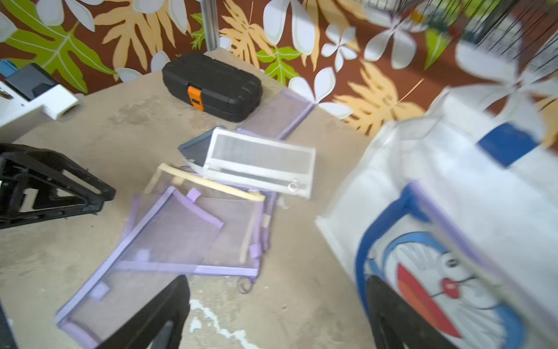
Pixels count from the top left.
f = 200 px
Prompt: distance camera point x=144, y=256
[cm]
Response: Depth: 31.1 cm.

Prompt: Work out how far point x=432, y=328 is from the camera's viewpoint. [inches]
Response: I'd say 2.5 in.

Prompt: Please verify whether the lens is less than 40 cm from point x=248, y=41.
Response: Nope.

